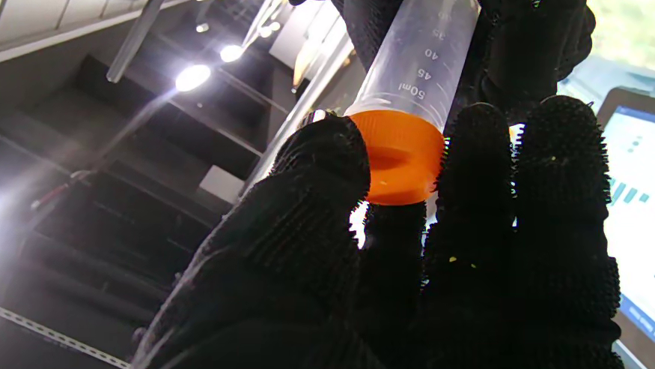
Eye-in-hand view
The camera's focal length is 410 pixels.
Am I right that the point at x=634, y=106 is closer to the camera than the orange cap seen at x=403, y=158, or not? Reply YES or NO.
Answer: NO
